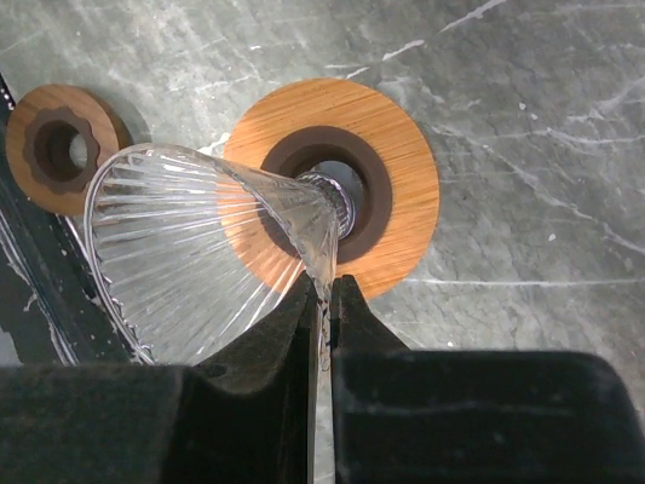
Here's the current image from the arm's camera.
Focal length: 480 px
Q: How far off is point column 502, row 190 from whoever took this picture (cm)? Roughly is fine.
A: 33 cm
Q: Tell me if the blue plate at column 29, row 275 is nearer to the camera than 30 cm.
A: I can't find the blue plate in this picture.
